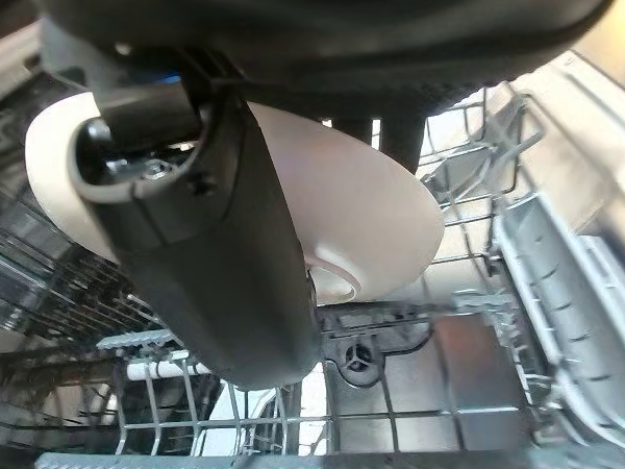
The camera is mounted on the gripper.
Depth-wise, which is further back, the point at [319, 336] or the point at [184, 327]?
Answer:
The point at [319, 336]
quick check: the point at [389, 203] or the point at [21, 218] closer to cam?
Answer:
The point at [389, 203]
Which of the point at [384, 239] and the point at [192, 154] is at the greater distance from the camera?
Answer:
The point at [384, 239]
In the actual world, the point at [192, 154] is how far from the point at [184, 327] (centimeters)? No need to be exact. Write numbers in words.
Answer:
Four centimetres
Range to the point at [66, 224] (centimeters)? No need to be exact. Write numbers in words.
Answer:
Twelve centimetres
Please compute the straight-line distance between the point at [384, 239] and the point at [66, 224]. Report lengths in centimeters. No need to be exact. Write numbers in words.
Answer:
Twelve centimetres
